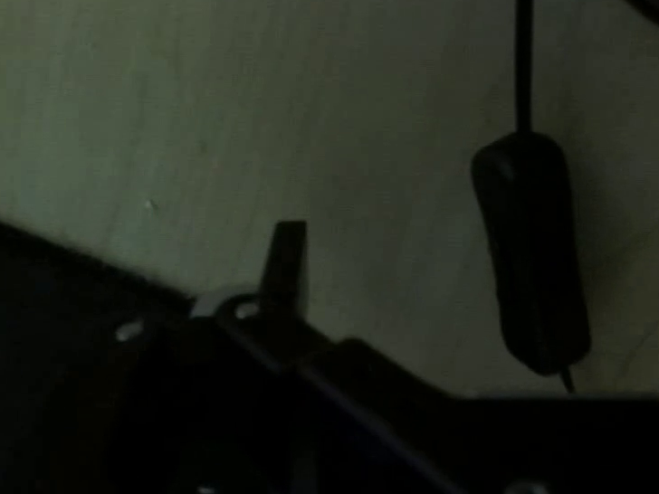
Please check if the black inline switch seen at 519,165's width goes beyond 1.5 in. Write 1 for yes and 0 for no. 0
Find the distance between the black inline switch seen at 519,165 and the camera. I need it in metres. 0.148 m
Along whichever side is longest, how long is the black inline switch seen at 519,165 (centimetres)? 5.9 cm
